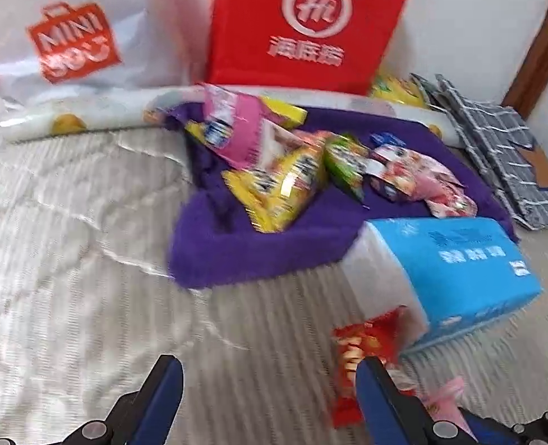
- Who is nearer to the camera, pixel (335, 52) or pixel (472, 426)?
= pixel (472, 426)
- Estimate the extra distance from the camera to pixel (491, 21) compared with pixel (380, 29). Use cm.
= 10.8
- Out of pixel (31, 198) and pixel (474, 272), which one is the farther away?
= pixel (31, 198)
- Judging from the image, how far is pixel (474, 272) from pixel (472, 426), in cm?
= 10.6
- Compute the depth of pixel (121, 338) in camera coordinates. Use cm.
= 19.1
